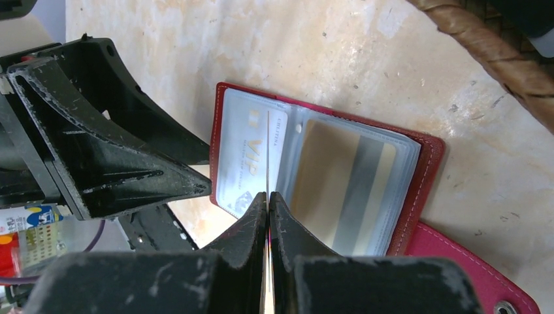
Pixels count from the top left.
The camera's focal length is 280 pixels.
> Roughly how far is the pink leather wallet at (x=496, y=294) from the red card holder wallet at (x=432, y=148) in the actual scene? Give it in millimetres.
It comes to 65 mm.
